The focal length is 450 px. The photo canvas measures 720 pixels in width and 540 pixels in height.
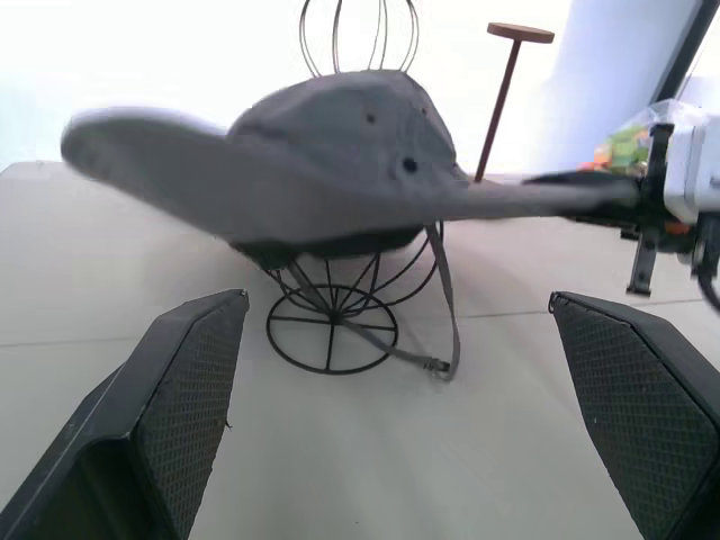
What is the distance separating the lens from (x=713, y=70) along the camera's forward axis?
799 mm

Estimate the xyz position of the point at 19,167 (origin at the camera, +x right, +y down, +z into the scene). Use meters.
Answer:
(-0.480, -0.149, 0.618)

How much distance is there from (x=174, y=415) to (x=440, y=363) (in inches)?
12.16

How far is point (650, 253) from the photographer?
0.273m

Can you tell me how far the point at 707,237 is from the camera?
24.5 centimetres

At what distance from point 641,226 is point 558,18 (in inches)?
23.37

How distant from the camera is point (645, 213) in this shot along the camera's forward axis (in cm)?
26.5

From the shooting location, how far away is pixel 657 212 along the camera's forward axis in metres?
0.259

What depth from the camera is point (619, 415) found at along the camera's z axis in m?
0.077

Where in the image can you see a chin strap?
(455,335)

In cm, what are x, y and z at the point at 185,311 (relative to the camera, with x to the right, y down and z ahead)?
(-3.3, 0.7, 8.4)

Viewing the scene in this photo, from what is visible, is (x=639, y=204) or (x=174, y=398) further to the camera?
(x=639, y=204)

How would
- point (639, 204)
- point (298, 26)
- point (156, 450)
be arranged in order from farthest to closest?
point (298, 26), point (639, 204), point (156, 450)

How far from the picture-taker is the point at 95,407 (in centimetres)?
6.1

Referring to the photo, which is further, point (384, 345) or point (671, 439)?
point (384, 345)

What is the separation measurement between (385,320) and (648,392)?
1.086 feet

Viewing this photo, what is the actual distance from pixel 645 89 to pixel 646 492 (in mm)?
950

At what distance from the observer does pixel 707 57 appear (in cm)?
78.7
